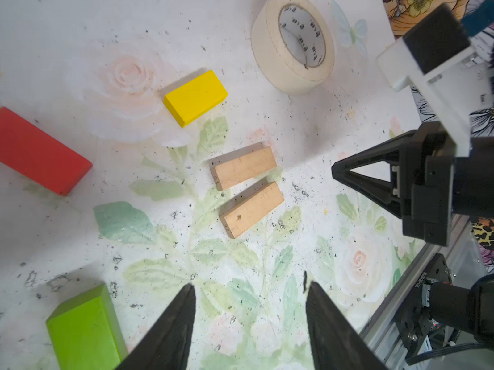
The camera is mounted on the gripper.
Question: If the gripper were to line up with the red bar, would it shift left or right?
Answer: left

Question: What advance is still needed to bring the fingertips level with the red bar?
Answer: 0.079m

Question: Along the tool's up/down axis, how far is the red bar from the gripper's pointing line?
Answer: 0.038m up

